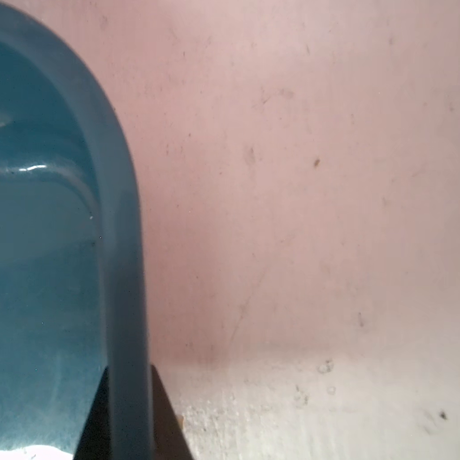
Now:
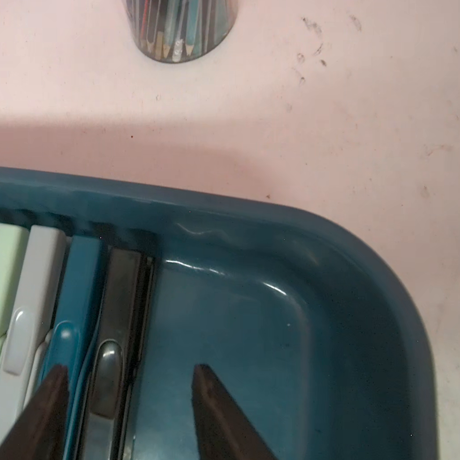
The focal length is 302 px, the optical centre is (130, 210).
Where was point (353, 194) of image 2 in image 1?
[165, 155]
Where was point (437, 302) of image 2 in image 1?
[239, 302]
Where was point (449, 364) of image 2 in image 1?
[238, 378]
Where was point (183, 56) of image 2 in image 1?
out of view
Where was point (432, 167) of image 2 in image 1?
[265, 121]
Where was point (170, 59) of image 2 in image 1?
out of view
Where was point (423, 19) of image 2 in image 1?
out of view
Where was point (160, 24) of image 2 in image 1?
out of view
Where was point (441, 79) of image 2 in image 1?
out of view
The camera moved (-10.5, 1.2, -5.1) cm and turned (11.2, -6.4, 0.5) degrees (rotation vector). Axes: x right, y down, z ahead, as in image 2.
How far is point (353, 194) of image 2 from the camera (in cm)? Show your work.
In image 1: (165, 155)
Lens distortion: small
With the camera's turn undone = (165, 155) rotated by (-11.2, 6.4, -0.5) degrees = (199, 214)
Shift in x = 199 - 353 = -154 px
Pixels from centre = 199 - 130 = 69 px
Depth = (focal length * move right - pixels from centre * move ahead) / shift = (302 * (-10.5) - 69 * (-5.1)) / (-154) = (-3171 - (-351.9)) / (-154) = -2819.1 / (-154) = 18.3 cm
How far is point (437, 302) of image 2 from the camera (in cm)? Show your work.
In image 1: (239, 302)
Lens distortion: small, but non-square pixels can throw off triangulation
Depth ≈ 16.0 cm
